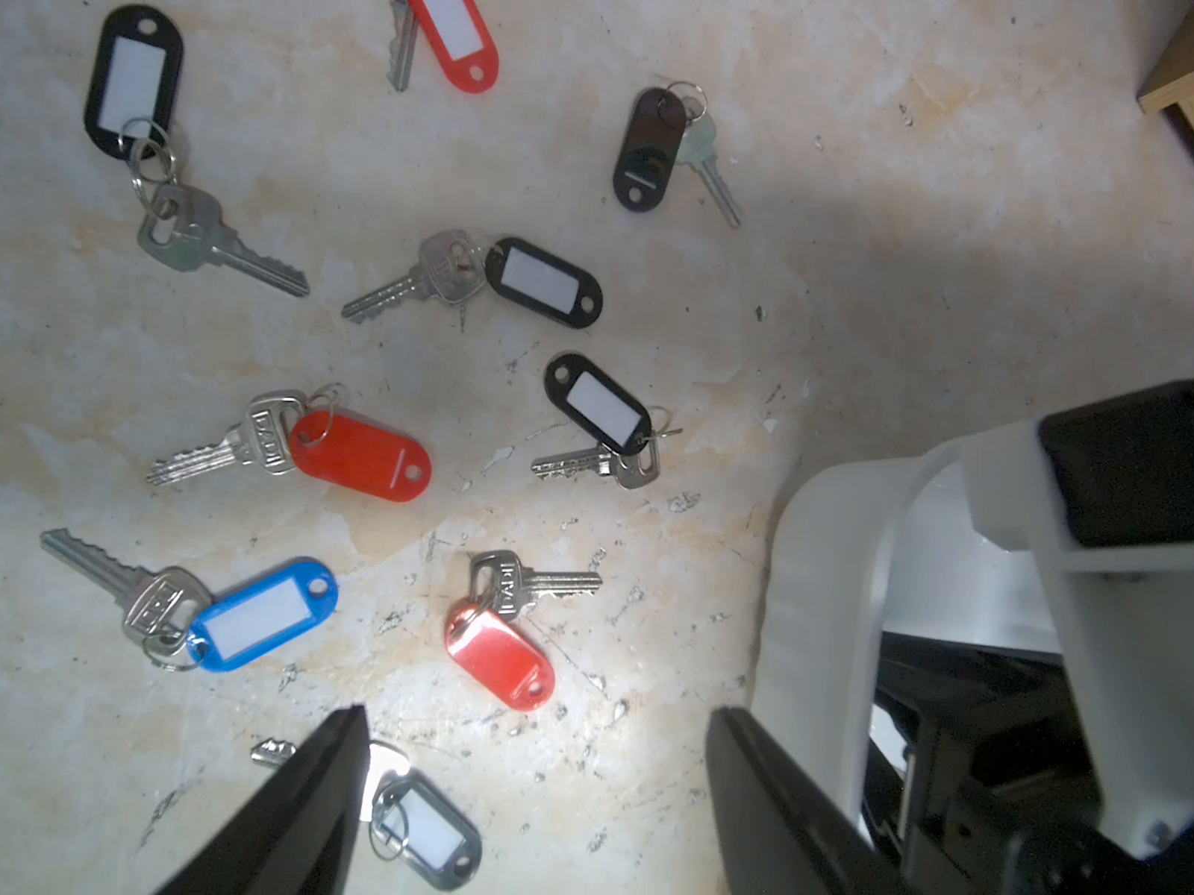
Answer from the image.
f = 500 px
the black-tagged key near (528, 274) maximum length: 0.048m
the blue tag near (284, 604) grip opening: 0.022m
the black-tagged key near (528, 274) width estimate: 0.023m
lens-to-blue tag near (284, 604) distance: 0.171m
